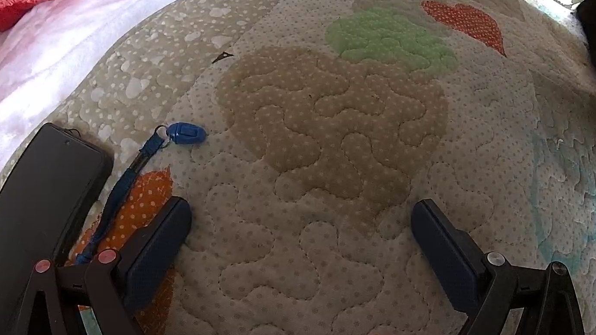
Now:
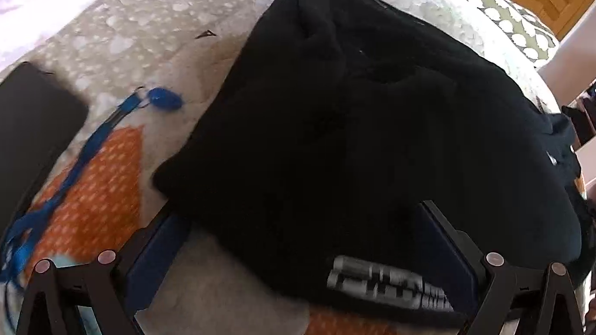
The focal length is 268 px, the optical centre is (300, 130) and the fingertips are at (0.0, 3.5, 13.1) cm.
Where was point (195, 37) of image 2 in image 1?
[211, 61]
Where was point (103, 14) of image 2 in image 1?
[116, 62]
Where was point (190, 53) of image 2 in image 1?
[208, 79]
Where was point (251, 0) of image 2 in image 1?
[265, 13]
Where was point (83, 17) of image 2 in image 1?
[98, 70]
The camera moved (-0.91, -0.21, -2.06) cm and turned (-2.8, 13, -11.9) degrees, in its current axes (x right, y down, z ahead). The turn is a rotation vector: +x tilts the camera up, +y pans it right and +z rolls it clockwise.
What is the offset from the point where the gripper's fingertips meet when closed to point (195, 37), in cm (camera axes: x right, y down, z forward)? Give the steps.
Same point in image 1: (211, 61)
Lens distortion: too large to triangulate
Depth by eye ≈ 16.3 cm
Right of the camera ≈ -7.1 cm
Down from the camera ≈ -6.3 cm
From the fingertips = (right, down, depth) - fingertips = (-7.1, -6.3, 16.3) - (0.0, 3.5, 13.1) = (-7.1, -9.8, 3.2) cm
Would the fingertips close on that exact spot? no
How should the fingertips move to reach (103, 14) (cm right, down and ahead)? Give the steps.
Same point in image 1: (116, 62)
Lens distortion: too large to triangulate
Depth by eye ≈ 14.6 cm
Right of the camera ≈ -14.8 cm
Down from the camera ≈ -8.7 cm
From the fingertips = (right, down, depth) - fingertips = (-14.8, -8.7, 14.6) - (0.0, 3.5, 13.1) = (-14.8, -12.2, 1.5) cm
Would the fingertips close on that exact spot? no
